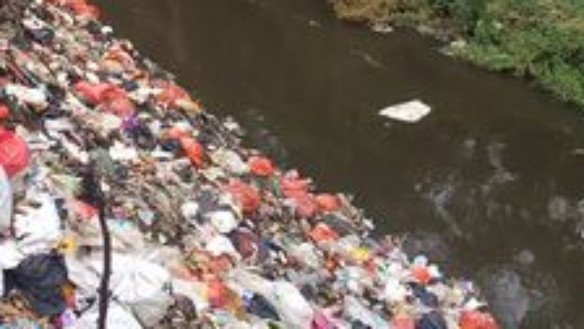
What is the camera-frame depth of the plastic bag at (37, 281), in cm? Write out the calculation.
Edges: (49, 252), (49, 318)
True size parallel to the image plane ≈ 19.8 cm
Apparent size = 318 - 252 = 66 px
Focal length ≈ 1140 px
Depth = focal length · true size / apparent size = 1140 · 19.8 / 66 = 342.0 cm
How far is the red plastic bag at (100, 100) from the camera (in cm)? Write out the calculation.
Edges: (74, 84), (134, 108)
True size parallel to the image plane ≈ 32.9 cm
Apparent size = √((134 - 74)² + (108 - 84)²) = 65 px
Depth = focal length · true size / apparent size = 1140 · 32.9 / 65 = 577.0 cm
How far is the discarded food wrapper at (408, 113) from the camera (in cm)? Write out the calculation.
Edges: (382, 117), (429, 105)
True size parallel to the image plane ≈ 33.1 cm
Apparent size = √((429 - 382)² + (117 - 105)²) = 49 px
Depth = focal length · true size / apparent size = 1140 · 33.1 / 49 = 770.1 cm
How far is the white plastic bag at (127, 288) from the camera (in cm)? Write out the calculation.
Edges: (69, 259), (169, 307)
True size parallel to the image plane ≈ 35.4 cm
Apparent size = √((169 - 69)² + (307 - 259)²) = 111 px
Depth = focal length · true size / apparent size = 1140 · 35.4 / 111 = 363.6 cm
